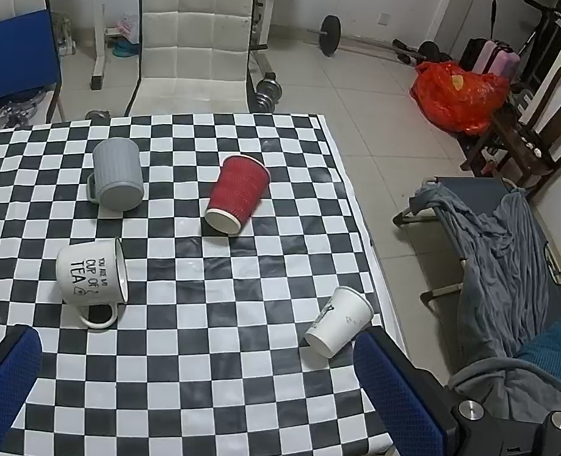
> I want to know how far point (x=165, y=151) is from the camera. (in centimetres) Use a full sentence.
The z-distance from the camera to point (x=165, y=151) is 70.0 cm.
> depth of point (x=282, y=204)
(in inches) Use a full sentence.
The camera sees point (x=282, y=204) at a depth of 27.4 in.
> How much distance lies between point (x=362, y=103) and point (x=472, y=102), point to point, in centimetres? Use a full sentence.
The estimated distance from point (x=472, y=102) to point (x=362, y=103) is 73.1 cm.
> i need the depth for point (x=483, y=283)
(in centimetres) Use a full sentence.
The z-distance from the camera to point (x=483, y=283) is 132.0 cm.
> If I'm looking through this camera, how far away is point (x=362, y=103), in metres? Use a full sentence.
Along the camera's viewing axis, point (x=362, y=103) is 2.267 m out.
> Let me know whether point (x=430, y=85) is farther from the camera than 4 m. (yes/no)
no
